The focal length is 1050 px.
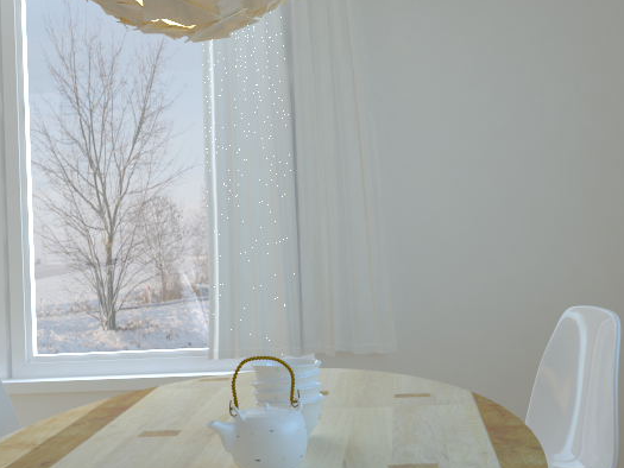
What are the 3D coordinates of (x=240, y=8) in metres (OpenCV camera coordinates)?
(-0.15, -0.47, 2.17)

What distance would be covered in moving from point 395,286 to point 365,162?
0.54 meters

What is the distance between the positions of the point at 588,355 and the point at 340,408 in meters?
0.79

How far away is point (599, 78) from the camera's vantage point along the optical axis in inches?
173

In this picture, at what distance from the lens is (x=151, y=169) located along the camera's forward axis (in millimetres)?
4660

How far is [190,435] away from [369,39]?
2.51 m

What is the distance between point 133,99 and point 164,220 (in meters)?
0.56

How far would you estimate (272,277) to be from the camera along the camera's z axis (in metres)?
4.42

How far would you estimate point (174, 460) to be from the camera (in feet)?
7.03

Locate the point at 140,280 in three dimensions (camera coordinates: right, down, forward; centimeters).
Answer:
(-76, 21, 468)

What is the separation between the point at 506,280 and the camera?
446 centimetres

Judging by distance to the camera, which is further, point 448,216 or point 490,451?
point 448,216

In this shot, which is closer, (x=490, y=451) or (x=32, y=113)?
(x=490, y=451)

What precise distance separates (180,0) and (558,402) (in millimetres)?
1661

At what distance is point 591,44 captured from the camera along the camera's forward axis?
4404 millimetres

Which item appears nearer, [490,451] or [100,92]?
[490,451]

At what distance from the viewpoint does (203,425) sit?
97.5 inches

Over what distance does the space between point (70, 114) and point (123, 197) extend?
1.48 ft

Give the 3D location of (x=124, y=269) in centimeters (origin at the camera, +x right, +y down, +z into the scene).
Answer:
(-83, 15, 468)

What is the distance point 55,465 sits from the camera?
215cm

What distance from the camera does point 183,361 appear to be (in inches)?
182
